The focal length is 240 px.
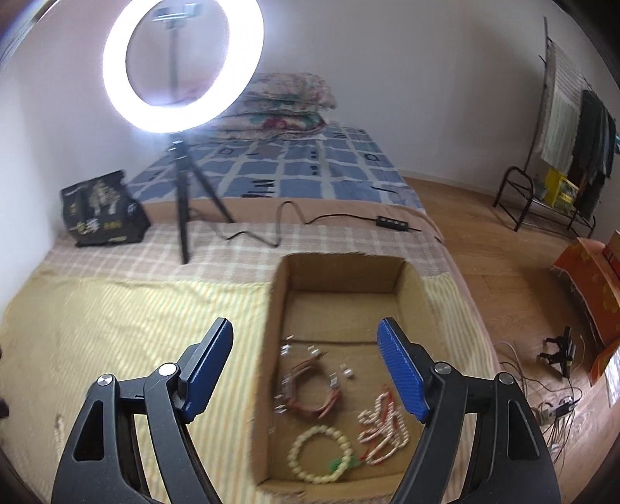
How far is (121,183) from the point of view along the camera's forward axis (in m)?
0.336

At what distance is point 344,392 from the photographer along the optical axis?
8.64 inches

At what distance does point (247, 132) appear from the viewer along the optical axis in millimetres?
958

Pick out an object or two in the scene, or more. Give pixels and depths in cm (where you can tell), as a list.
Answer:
- blurred reddish bracelet (310, 387)
- cardboard box (341, 267): 30.0 cm
- folded quilt (286, 104): 86.7 cm
- red-and-white bead strand (383, 430)
- clothes rack (573, 147)
- cream bead bracelet (318, 454)

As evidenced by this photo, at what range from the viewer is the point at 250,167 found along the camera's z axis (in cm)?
71.9

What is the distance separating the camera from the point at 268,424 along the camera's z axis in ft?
0.602

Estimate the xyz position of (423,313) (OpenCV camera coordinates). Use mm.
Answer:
(134, 63, 240)

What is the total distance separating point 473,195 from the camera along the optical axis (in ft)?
4.746

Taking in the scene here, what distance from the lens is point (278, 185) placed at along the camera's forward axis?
61.7 centimetres

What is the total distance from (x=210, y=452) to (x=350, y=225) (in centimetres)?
42.7

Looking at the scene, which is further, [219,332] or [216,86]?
[216,86]

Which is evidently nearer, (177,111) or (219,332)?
(219,332)

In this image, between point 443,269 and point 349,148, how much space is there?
76.7 cm

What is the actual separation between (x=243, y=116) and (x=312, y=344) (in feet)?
3.318

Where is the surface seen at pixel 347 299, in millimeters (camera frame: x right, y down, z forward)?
(56, 56, 312)

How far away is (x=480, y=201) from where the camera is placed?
1.388 metres

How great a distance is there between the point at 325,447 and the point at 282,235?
0.339m

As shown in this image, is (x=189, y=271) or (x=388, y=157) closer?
(x=189, y=271)
